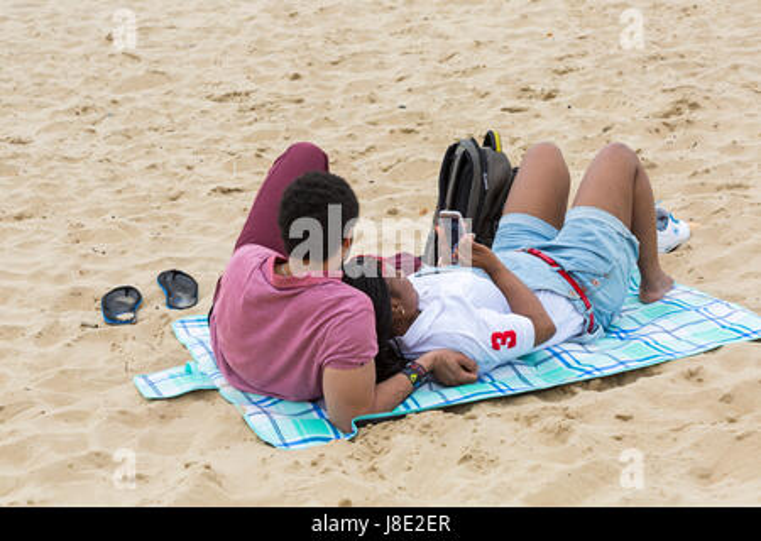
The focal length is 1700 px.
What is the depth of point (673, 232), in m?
8.250
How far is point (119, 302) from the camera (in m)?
7.996
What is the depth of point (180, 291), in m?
8.352
